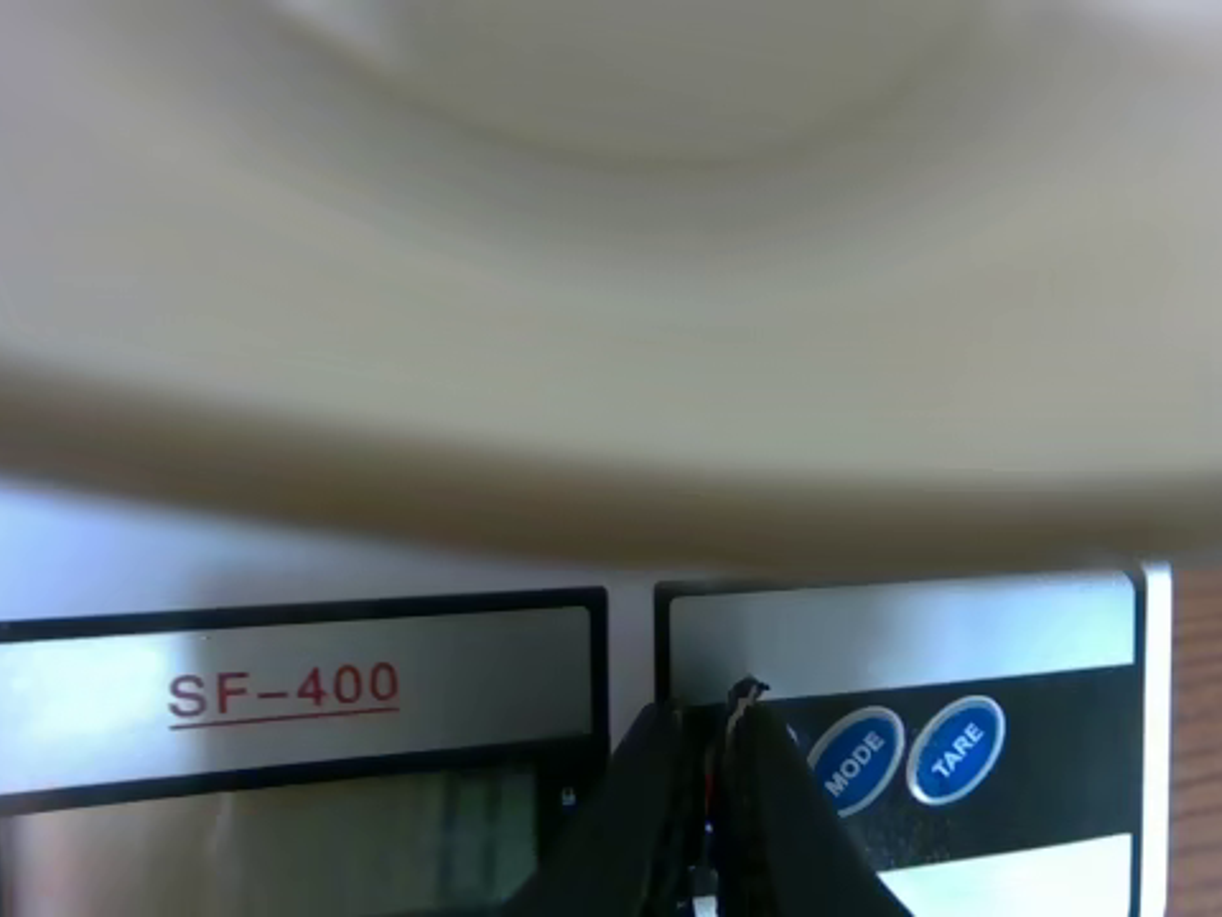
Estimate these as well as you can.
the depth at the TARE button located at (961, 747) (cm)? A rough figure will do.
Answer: ~11cm.
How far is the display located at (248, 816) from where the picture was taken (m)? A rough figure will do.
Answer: ~0.09m.
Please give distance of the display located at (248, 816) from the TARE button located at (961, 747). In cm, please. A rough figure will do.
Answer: ~8cm.
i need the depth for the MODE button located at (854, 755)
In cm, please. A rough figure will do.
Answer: ~10cm.
